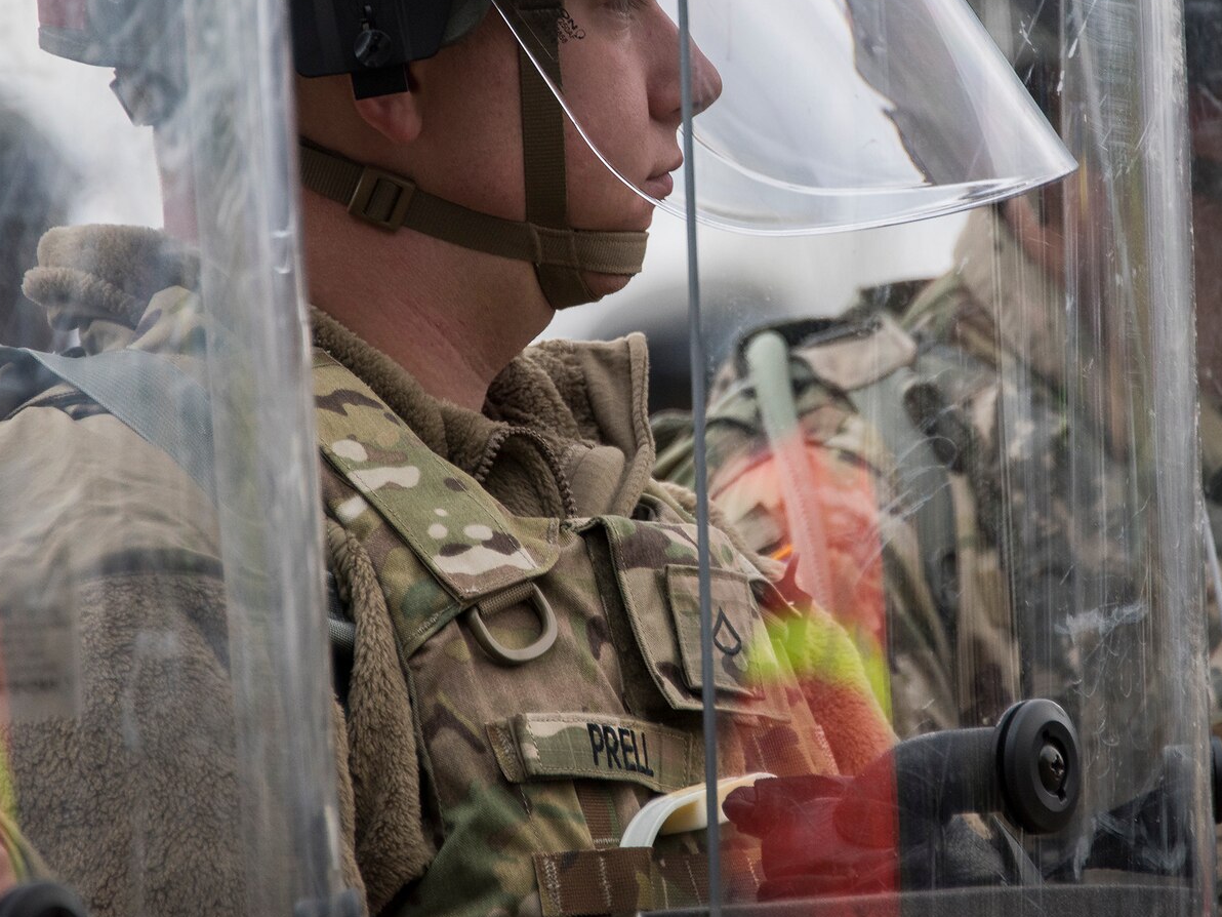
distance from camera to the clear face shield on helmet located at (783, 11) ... 1.375 meters
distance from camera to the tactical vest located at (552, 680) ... 1.544 meters
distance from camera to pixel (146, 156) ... 1.095 meters
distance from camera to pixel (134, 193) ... 1.094 meters
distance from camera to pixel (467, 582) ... 1.520 meters
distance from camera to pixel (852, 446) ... 1.319 meters
